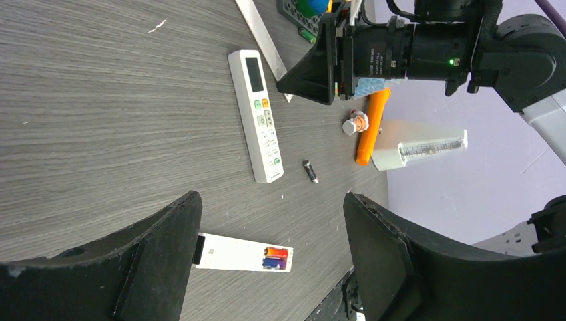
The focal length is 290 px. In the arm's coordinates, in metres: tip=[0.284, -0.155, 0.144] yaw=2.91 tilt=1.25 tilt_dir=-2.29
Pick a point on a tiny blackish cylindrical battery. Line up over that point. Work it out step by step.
Tiny blackish cylindrical battery: pixel (307, 165)
Going straight down, the gripper lands at: (139, 197)
Gap right in the image ≈ 0.253 m
Gap up in the image ≈ 0.047 m
Image right, in the arm's axes = (cos(yaw), sin(yaw)) = (cos(2.91), sin(2.91)) = (-0.973, 0.230)
Image up, in the arm's axes = (-sin(yaw), cos(yaw)) = (-0.230, -0.973)
Move = gap right × image right + gap up × image up = 0.253 × (-0.973, 0.230) + 0.047 × (-0.230, -0.973) = (-0.257, 0.012) m
New position = tip + move = (0.284, -0.155) + (-0.257, 0.012) = (0.027, -0.143) m
Length of the move = √((-0.257)² + 0.012²) = 0.257 m
Already lined up (within 0.02 m)? 0.257 ≥ 0.02, so no
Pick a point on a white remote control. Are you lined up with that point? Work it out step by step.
White remote control: pixel (244, 59)
Going straight down, the gripper lands at: (139, 197)
Gap right in the image ≈ 0.094 m
Gap up in the image ≈ 0.145 m
Image right, in the arm's axes = (cos(yaw), sin(yaw)) = (cos(2.91), sin(2.91)) = (-0.973, 0.230)
Image up, in the arm's axes = (-sin(yaw), cos(yaw)) = (-0.230, -0.973)
Move = gap right × image right + gap up × image up = 0.094 × (-0.973, 0.230) + 0.145 × (-0.230, -0.973) = (-0.125, -0.119) m
New position = tip + move = (0.284, -0.155) + (-0.125, -0.119) = (0.159, -0.274) m
Length of the move = √((-0.125)² + (-0.119)²) = 0.173 m
Lined up (within 0.02 m)? 0.173 ≥ 0.02, so no
